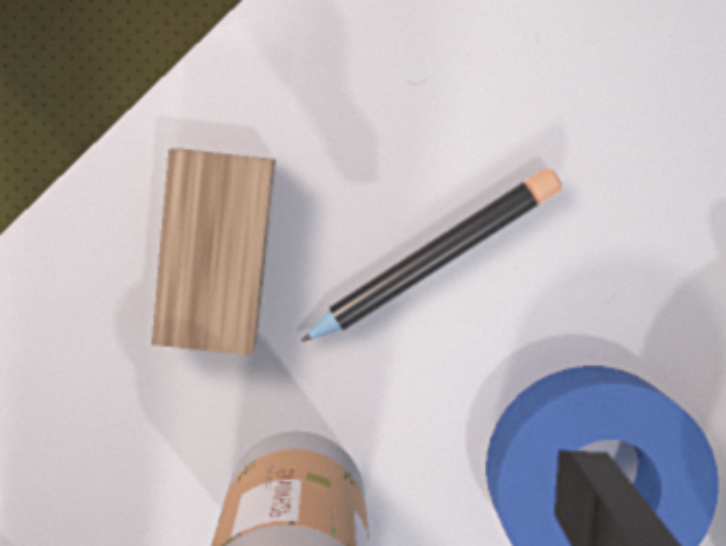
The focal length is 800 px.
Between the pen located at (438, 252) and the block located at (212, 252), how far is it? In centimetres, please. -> 6.7
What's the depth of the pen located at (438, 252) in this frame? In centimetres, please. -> 24.0
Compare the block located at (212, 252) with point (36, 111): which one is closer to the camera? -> block located at (212, 252)
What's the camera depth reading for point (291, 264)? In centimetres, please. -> 24.7
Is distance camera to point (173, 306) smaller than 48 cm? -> Yes.
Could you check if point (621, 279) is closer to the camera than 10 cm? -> No.
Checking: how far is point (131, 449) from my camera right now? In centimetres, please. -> 25.5
